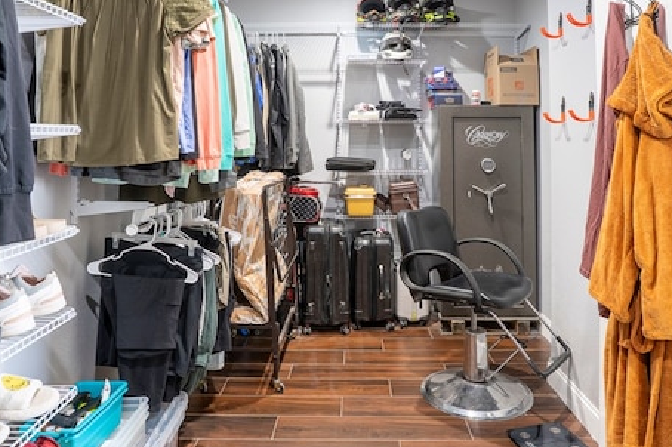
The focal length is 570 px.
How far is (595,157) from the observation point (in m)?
2.10

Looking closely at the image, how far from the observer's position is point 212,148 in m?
2.03

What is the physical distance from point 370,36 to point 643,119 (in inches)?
124

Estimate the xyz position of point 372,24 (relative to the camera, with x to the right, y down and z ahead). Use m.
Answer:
(0.27, -1.50, 4.37)

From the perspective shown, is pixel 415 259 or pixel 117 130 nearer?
pixel 117 130

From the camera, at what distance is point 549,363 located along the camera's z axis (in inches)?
125

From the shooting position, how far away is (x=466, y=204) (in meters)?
4.05

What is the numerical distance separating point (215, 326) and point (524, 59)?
299 centimetres

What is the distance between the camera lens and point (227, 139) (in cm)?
219

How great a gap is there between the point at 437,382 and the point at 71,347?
188 centimetres

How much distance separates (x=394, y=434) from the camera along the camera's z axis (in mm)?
2615

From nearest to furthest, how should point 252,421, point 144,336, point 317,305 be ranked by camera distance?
point 144,336 < point 252,421 < point 317,305

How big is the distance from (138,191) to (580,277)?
6.65 ft

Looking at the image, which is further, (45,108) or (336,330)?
(336,330)

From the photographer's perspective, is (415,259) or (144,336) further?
(415,259)

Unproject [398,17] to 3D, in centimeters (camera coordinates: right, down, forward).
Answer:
(46, -151, 423)

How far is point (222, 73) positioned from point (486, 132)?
2.36 m

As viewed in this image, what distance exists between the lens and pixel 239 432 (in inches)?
104

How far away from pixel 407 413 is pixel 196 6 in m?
2.07

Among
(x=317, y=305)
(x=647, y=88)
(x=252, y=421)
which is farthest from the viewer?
(x=317, y=305)

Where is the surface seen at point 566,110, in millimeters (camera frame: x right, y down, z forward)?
(1137, -558, 2860)

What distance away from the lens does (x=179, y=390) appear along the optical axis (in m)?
2.28

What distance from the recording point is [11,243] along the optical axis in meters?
1.13
